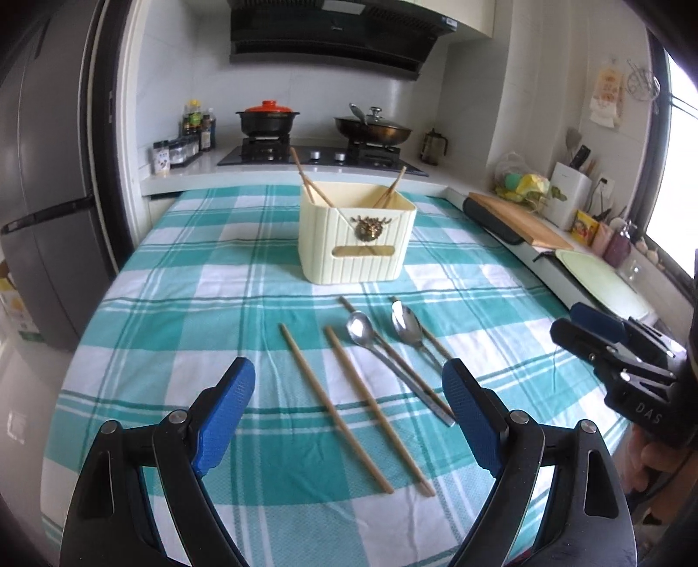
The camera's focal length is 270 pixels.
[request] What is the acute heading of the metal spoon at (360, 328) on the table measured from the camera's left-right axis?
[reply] 47 deg.
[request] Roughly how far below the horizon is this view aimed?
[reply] 36 deg.
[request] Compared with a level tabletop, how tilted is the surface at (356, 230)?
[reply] 88 deg.
